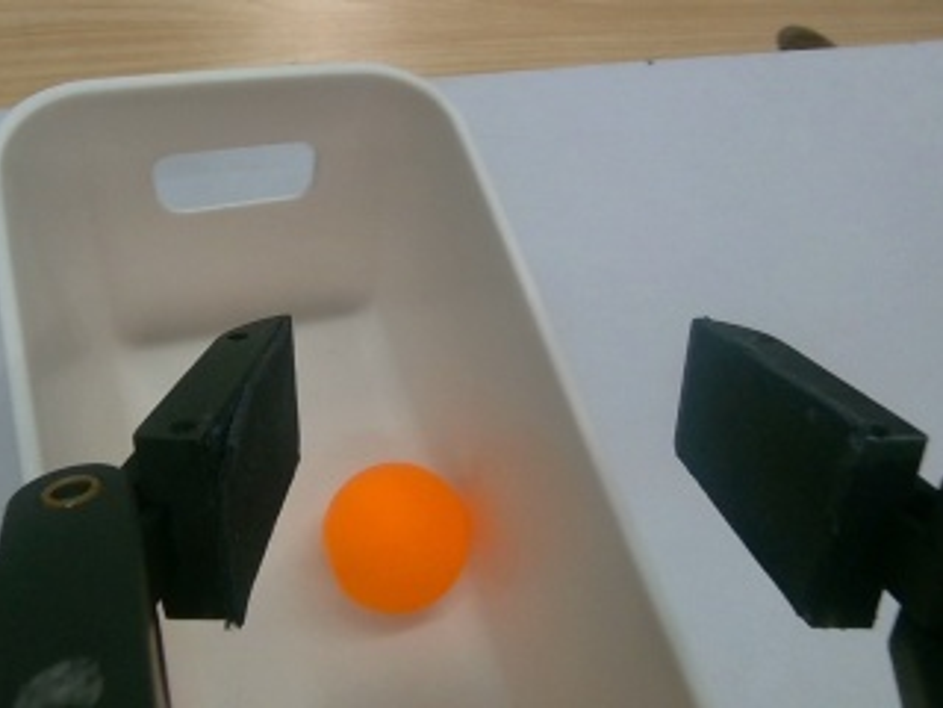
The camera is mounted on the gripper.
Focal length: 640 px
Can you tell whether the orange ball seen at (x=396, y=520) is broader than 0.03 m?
Yep
